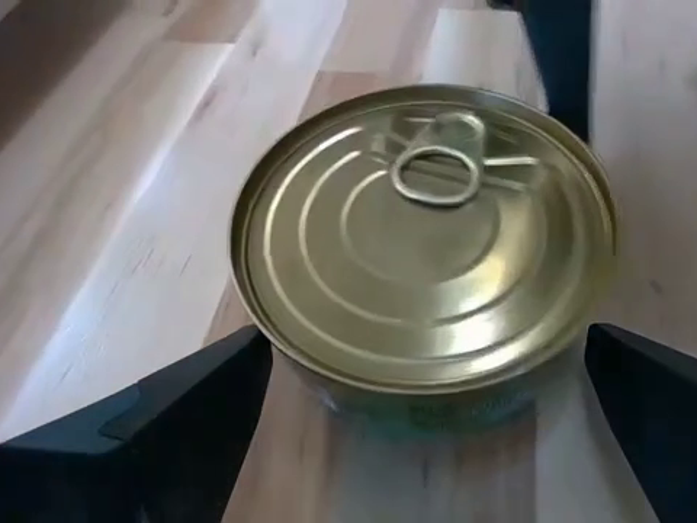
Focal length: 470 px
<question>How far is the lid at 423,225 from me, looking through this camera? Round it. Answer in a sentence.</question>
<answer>It's about 10 centimeters away.</answer>
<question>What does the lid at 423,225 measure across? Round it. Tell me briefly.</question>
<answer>Just about 8 centimeters.</answer>
